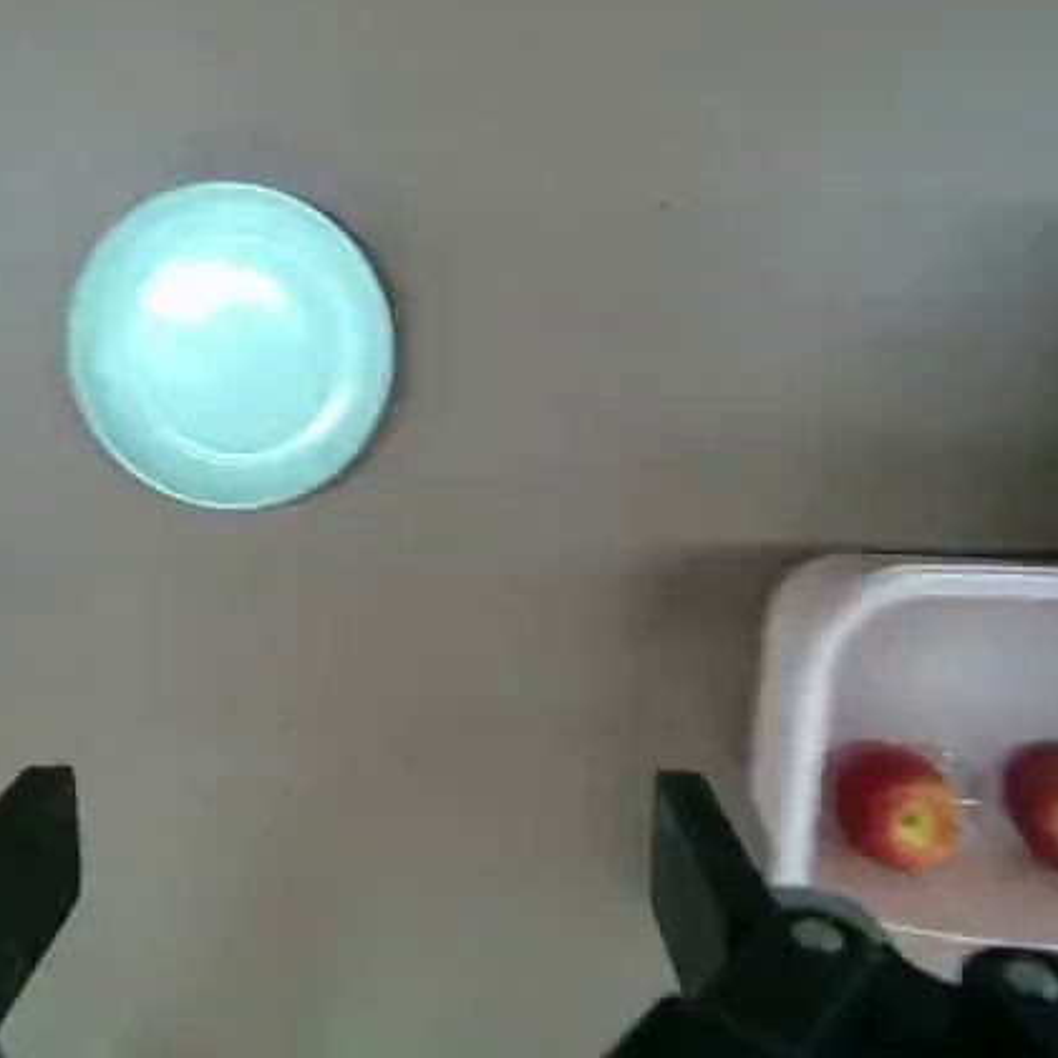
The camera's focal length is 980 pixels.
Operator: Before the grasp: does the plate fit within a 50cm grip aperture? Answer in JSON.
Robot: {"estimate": true}
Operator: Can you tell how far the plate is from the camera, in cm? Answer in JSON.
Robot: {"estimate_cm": 61.2}
